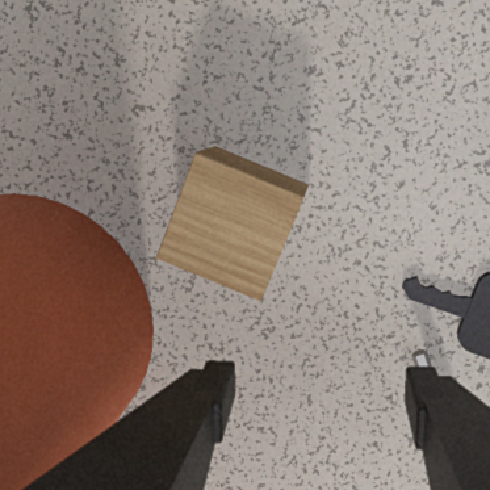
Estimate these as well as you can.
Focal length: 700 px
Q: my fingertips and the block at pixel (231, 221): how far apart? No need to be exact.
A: ~0.05 meters
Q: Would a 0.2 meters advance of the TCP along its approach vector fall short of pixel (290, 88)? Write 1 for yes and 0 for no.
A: 0
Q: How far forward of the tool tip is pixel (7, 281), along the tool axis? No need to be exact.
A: ~0.01 meters
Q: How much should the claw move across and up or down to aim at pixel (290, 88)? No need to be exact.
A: 0.01 meters to the left and 0.05 meters up
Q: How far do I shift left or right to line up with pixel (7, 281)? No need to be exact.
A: 0.06 meters to the left
